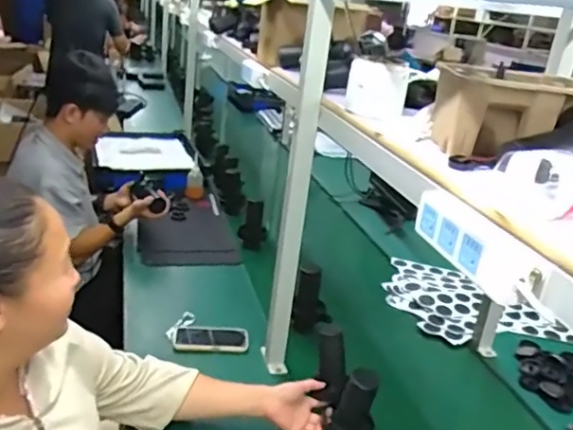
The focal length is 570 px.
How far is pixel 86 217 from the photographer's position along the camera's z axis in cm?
173.2

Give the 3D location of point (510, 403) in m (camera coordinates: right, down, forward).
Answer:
(0.538, 0.453, 1.362)

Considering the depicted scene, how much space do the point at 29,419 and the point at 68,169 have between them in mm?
1019

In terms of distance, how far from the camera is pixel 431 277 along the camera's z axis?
5.576 feet

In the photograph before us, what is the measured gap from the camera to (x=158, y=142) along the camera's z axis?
100.29 inches

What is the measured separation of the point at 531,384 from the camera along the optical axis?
4.259 ft

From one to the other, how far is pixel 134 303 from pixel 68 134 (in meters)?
0.605

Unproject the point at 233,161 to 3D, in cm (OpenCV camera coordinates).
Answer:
(-21.2, -21.4, 225.7)

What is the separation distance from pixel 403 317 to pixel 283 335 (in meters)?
0.493

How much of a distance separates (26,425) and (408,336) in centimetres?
104.4

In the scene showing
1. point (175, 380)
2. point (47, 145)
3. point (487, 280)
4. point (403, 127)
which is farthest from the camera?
point (47, 145)

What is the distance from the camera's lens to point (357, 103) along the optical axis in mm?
920

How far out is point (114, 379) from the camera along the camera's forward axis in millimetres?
971

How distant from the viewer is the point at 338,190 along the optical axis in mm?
2437

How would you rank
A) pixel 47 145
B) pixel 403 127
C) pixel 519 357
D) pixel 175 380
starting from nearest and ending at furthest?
pixel 403 127 → pixel 175 380 → pixel 519 357 → pixel 47 145

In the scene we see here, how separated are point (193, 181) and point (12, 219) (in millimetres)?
1511

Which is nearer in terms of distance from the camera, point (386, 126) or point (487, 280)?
point (487, 280)

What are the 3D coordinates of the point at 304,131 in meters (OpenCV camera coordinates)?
(0.034, -0.157, 1.062)

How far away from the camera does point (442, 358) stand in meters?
1.463

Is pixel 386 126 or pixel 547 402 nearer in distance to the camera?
pixel 386 126

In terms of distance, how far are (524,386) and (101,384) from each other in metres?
0.932

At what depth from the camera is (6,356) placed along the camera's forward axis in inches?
26.63

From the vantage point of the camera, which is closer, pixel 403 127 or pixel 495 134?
pixel 495 134
